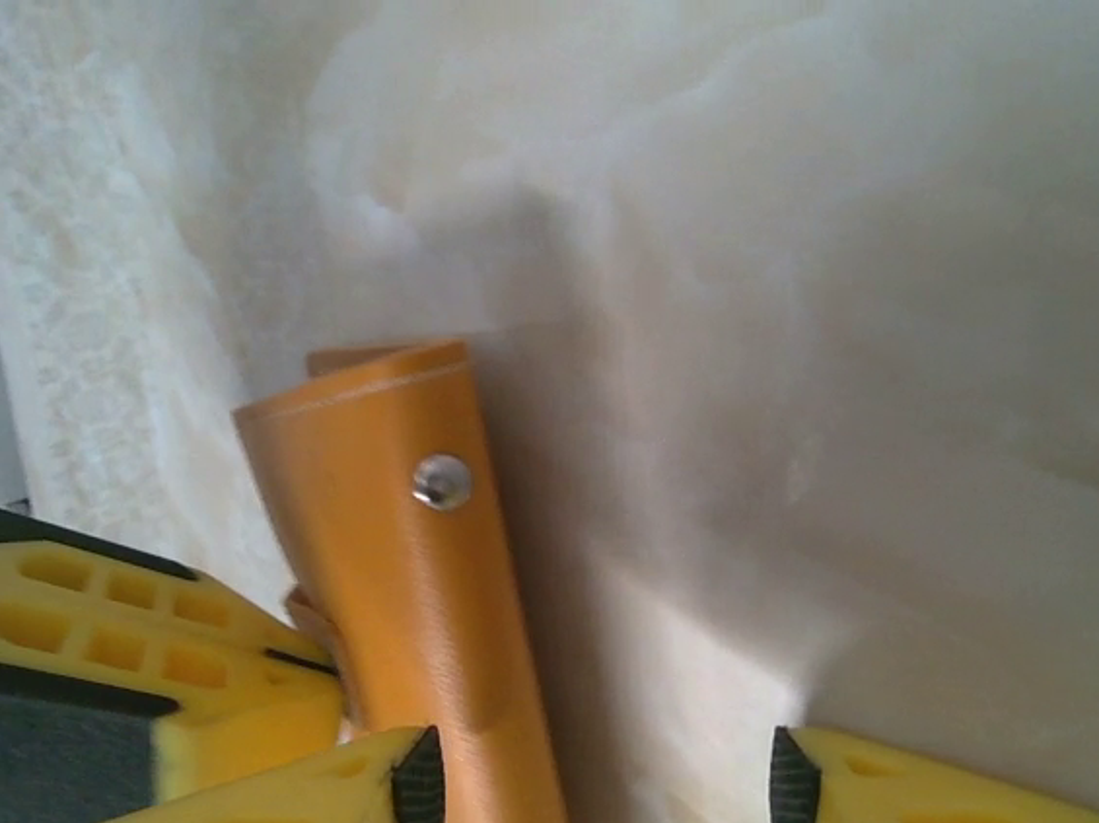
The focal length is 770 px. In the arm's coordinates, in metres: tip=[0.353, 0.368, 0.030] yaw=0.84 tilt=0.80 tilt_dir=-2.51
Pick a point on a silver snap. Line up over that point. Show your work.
Silver snap: at (442, 481)
Where the gripper would land: (695, 707)
Offset right in the image ≈ -0.027 m
Offset up in the image ≈ 0.031 m
Image right, in the arm's axes = (cos(yaw), sin(yaw)) = (cos(0.84), sin(0.84)) = (0.667, 0.745)
Image up, in the arm's axes = (-sin(yaw), cos(yaw)) = (-0.745, 0.667)
Move = offset right × image right + offset up × image up = -0.027 × (0.667, 0.745) + 0.031 × (-0.745, 0.667) = (-0.041, 0.001) m
New position = tip + move = (0.353, 0.368) + (-0.041, 0.001) = (0.312, 0.369) m
Length of the move = √((-0.041)² + 0.001²) = 0.041 m
Already lined up (within 0.02 m)? 0.041 ≥ 0.02, so no
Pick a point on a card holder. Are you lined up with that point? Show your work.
Card holder: at (399, 565)
Where the gripper would land: (695, 707)
Offset right in the image ≈ -0.036 m
Offset up in the image ≈ 0.018 m
Image right, in the arm's axes = (cos(yaw), sin(yaw)) = (cos(0.84), sin(0.84)) = (0.667, 0.745)
Image up, in the arm's axes = (-sin(yaw), cos(yaw)) = (-0.745, 0.667)
Move = offset right × image right + offset up × image up = -0.036 × (0.667, 0.745) + 0.018 × (-0.745, 0.667) = (-0.037, -0.015) m
New position = tip + move = (0.353, 0.368) + (-0.037, -0.015) = (0.316, 0.353) m
Length of the move = √((-0.037)² + (-0.015)²) = 0.040 m
Lined up (within 0.02 m)? 0.040 ≥ 0.02, so no
